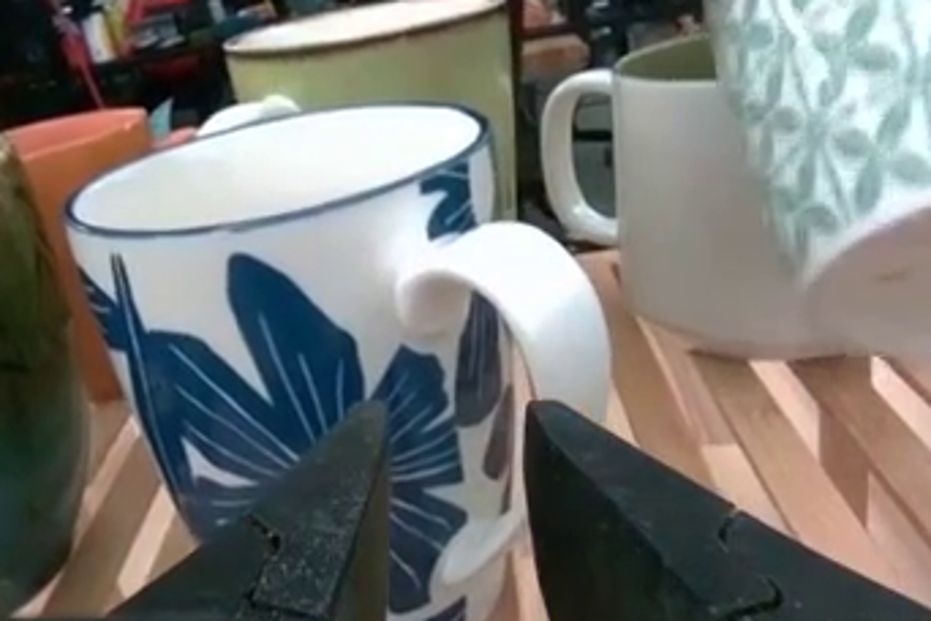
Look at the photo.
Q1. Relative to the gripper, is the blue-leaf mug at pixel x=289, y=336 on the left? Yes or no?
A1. yes

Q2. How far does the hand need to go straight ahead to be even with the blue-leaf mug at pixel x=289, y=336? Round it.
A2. approx. 0.04 metres

